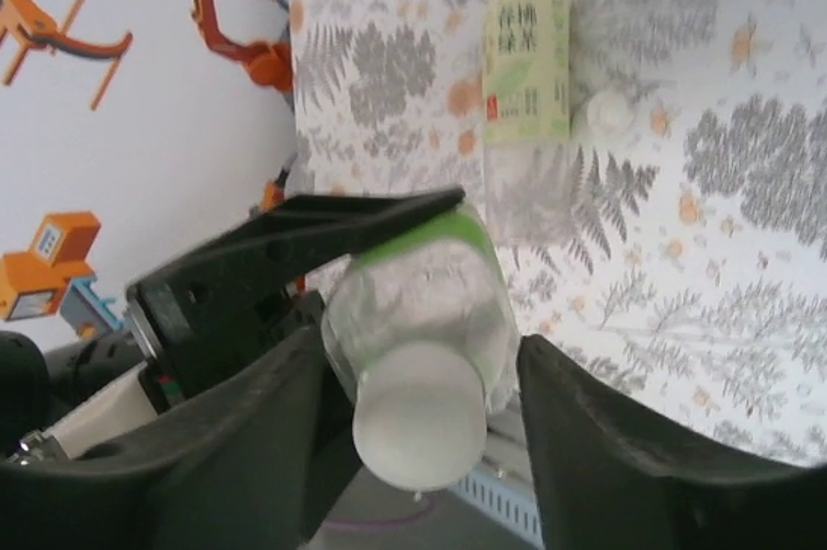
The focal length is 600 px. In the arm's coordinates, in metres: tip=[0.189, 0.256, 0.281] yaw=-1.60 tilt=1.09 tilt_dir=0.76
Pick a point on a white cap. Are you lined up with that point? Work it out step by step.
White cap: at (419, 428)
Where the gripper would land if lowered straight down: (419, 342)
Error right in the image ≈ 0.012 m
Error up in the image ≈ -0.016 m
Image right, in the arm's axes = (cos(yaw), sin(yaw)) = (cos(-1.60), sin(-1.60)) = (-0.029, -1.000)
Image up, in the arm's axes = (-sin(yaw), cos(yaw)) = (1.000, -0.029)
Move = error right × image right + error up × image up = 0.012 × (-0.029, -1.000) + (-0.016) × (1.000, -0.029) = (-0.016, -0.012) m
New position = tip + move = (0.189, 0.256) + (-0.016, -0.012) = (0.173, 0.244) m
Length of the move = √((-0.016)² + (-0.012)²) = 0.02000 m
Lined up (within 0.02 m)? 0.02000 ≥ 0.02, so no
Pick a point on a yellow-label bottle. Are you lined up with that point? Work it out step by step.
Yellow-label bottle: at (528, 65)
Where the gripper would land if lowered straight down: (419, 342)
Error right in the image ≈ -0.175 m (measured parallel to the ground, though from here the point appears right of the landing spot)
Error up in the image ≈ 0.101 m
Image right, in the arm's axes = (cos(yaw), sin(yaw)) = (cos(-1.60), sin(-1.60)) = (-0.029, -1.000)
Image up, in the arm's axes = (-sin(yaw), cos(yaw)) = (1.000, -0.029)
Move = error right × image right + error up × image up = -0.175 × (-0.029, -1.000) + 0.101 × (1.000, -0.029) = (0.106, 0.172) m
New position = tip + move = (0.189, 0.256) + (0.106, 0.172) = (0.295, 0.428) m
Length of the move = √(0.106² + 0.172²) = 0.202 m
Lined up (within 0.02 m)? 0.202 ≥ 0.02, so no
